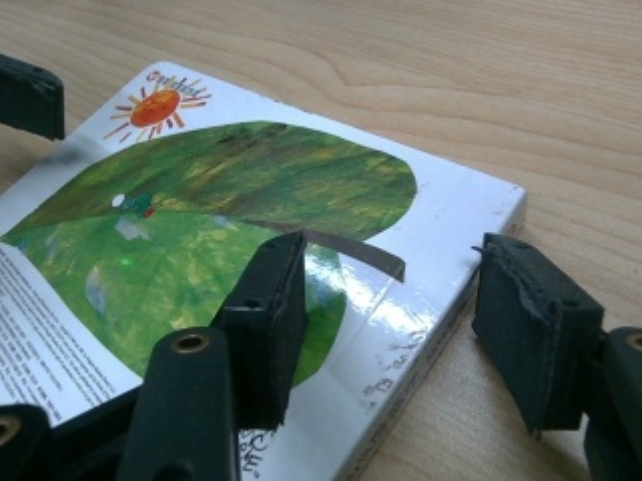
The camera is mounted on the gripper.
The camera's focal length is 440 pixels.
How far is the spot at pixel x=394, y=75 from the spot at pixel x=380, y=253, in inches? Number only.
3.9

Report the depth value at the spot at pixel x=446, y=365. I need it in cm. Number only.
10.5

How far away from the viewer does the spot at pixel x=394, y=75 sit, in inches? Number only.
6.7

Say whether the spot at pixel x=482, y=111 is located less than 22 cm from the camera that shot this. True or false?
true

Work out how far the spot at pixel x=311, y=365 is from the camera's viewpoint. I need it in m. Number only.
0.090

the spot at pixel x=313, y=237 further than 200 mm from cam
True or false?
false

